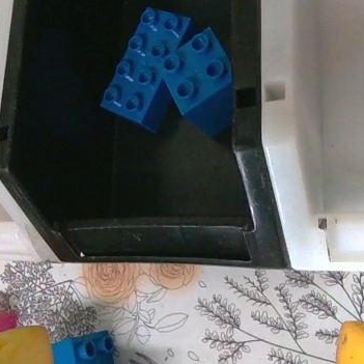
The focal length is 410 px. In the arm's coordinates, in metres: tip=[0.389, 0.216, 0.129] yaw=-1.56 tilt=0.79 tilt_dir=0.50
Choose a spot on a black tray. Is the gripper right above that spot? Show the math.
Black tray: at (125, 191)
Spot straight below the gripper: (295, 314)
Gap right in the picture: about -0.091 m
Gap up in the picture: about 0.069 m
Picture right, in the arm's axes = (cos(yaw), sin(yaw)) = (cos(-1.56), sin(-1.56)) = (0.011, -1.000)
Picture up, in the arm's axes = (-sin(yaw), cos(yaw)) = (1.000, 0.011)
Move = gap right * picture right + gap up * picture up = -0.091 * (0.011, -1.000) + 0.069 * (1.000, 0.011) = (0.068, 0.092) m
Goal = tip + move = (0.389, 0.216) + (0.068, 0.092) = (0.457, 0.308) m
Length of the move = sqrt(0.068^2 + 0.092^2) = 0.114 m
Lined up (within 0.02 m)? 0.114 >= 0.02, so no
